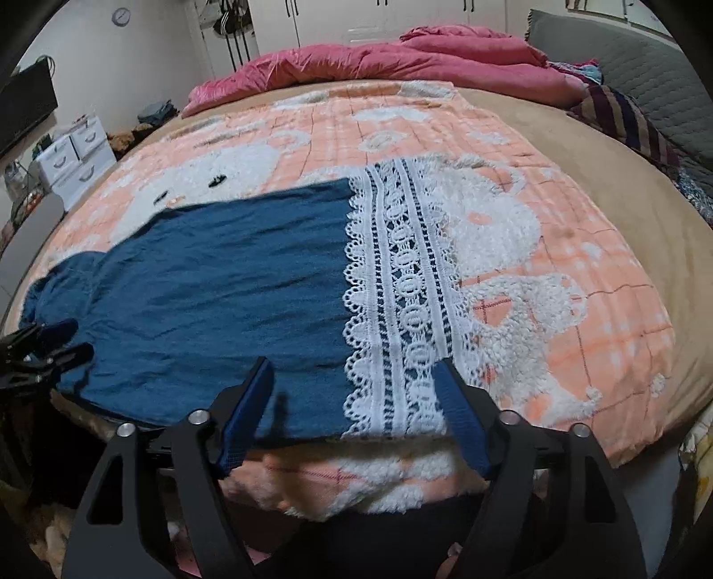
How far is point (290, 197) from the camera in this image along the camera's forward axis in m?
0.22

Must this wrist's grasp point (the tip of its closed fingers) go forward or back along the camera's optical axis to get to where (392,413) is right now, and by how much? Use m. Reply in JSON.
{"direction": "back", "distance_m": 0.024}

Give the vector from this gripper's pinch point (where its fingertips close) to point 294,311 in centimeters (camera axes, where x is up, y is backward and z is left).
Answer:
(2.6, -2.1, 3.4)

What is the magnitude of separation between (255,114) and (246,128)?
0.449 feet

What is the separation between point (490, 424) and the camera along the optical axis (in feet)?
0.23

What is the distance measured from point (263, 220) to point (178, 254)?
8.6 cm

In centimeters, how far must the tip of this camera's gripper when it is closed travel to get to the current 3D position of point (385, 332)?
2.2

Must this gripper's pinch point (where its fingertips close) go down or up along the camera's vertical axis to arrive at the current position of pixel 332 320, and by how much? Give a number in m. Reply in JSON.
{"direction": "up", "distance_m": 0.022}

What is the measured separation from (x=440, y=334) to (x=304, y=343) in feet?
0.22

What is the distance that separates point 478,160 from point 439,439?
28.9cm

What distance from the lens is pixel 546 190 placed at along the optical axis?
0.746ft

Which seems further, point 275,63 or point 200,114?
point 200,114

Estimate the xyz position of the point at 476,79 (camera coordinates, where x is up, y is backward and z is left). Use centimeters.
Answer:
(65.9, -58.6, -37.8)

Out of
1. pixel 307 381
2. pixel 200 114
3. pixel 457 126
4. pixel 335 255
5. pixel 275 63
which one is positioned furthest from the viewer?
pixel 200 114

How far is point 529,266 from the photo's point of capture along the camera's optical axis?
16.0cm

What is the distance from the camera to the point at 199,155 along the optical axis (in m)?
0.41

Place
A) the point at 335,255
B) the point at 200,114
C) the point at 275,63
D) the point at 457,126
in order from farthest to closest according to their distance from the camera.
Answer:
the point at 200,114, the point at 275,63, the point at 457,126, the point at 335,255

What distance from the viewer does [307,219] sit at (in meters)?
0.20

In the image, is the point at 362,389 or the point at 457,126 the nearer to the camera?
the point at 362,389

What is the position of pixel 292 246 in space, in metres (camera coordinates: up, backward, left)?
(0.032, -0.183, 0.043)

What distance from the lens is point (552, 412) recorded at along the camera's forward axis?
104 mm

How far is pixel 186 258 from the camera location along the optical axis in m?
0.20

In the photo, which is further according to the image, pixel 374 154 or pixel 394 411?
pixel 374 154

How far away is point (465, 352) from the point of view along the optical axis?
0.12m

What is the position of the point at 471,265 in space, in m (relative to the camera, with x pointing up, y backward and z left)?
(0.017, -0.158, -0.073)

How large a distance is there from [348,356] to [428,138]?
0.32m

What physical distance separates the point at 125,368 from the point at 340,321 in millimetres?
173
